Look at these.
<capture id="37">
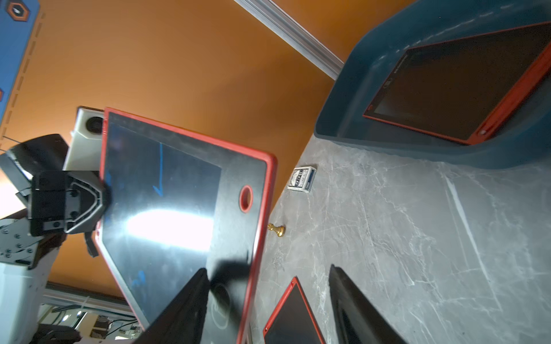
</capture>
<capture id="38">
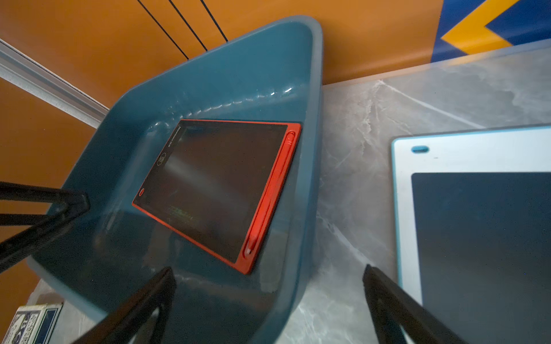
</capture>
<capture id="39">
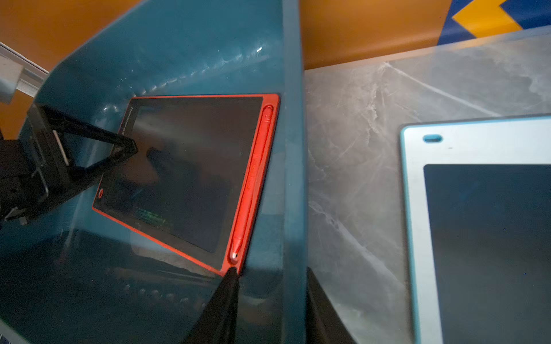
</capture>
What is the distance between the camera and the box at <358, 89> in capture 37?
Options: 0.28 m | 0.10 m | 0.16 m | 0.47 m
0.47 m
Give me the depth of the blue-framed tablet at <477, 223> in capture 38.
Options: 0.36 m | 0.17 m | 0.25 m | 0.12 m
0.12 m
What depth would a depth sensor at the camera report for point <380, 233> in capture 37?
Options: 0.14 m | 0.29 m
0.29 m
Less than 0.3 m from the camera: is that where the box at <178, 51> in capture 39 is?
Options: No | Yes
Yes
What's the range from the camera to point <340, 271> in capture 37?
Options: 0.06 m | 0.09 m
0.09 m
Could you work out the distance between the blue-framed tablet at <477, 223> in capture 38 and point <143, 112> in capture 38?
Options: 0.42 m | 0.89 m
0.42 m
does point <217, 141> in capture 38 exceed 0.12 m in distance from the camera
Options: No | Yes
Yes
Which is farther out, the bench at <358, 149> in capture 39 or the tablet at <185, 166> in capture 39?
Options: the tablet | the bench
the tablet
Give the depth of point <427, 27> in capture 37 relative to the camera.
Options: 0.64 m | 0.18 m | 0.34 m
0.34 m
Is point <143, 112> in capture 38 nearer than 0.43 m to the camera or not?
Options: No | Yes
Yes
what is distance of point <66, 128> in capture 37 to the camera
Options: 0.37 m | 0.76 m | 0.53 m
0.53 m
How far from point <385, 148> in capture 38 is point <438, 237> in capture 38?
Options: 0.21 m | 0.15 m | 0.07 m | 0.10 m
0.07 m
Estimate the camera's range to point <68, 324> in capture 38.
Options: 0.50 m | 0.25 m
0.25 m
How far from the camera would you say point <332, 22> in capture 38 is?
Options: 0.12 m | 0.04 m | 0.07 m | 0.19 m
0.19 m
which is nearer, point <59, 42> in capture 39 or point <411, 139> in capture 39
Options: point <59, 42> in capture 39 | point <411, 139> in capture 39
point <411, 139> in capture 39
